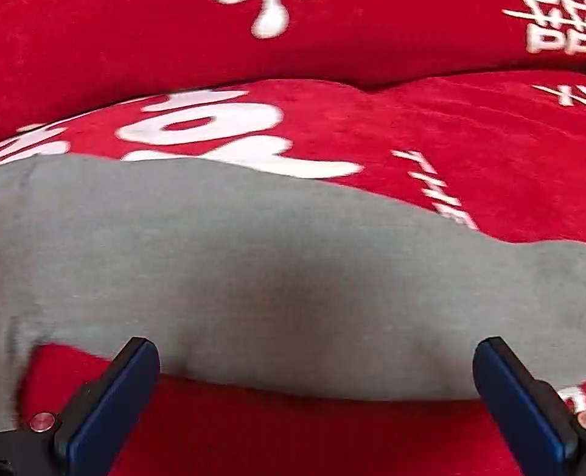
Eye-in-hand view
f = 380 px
From the viewpoint of this photo, the sleeve at column 385, row 281 is 17.9 cm away.
From the camera's viewpoint, the closer of the spot at column 225, row 420 and the spot at column 40, row 293 is the spot at column 225, row 420.
Comparing how far the spot at column 144, row 360 and the spot at column 292, row 156 are from the camera, the farther is the spot at column 292, row 156.
The depth of the spot at column 574, row 95 is 33.3 cm.
The spot at column 428, row 249 appears at a camera distance of 19.8 cm.
In this image, the depth of the spot at column 90, row 176 is roughly 23.8 cm.
